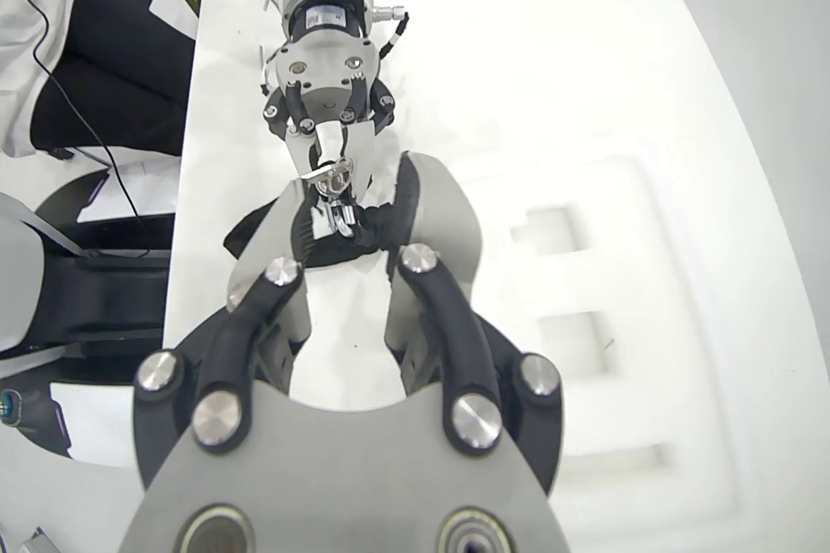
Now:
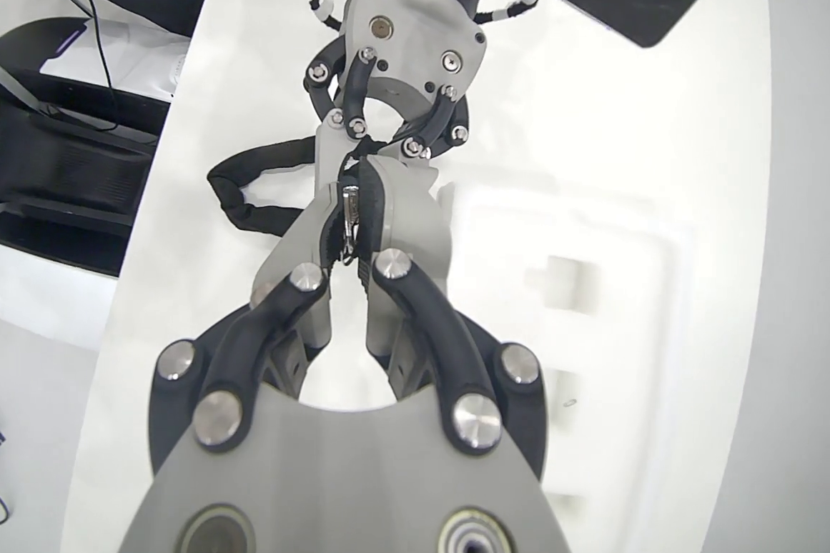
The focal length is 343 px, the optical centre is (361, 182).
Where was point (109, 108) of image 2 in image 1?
[140, 237]
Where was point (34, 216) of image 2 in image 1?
[92, 352]
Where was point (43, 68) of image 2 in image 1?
[79, 217]
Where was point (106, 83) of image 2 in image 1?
[132, 213]
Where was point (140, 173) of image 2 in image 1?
hidden
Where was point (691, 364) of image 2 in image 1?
[728, 270]
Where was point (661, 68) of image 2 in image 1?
[571, 26]
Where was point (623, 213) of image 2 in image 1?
[578, 149]
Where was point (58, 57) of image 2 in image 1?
[90, 205]
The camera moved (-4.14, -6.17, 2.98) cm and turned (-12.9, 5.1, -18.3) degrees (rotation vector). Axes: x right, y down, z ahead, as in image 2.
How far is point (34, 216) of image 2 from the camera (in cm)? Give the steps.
In image 1: (92, 352)
Lens distortion: too large to triangulate
Depth: about 60.7 cm
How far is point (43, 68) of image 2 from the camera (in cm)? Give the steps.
In image 1: (79, 217)
Lens distortion: too large to triangulate
Depth: about 58.2 cm
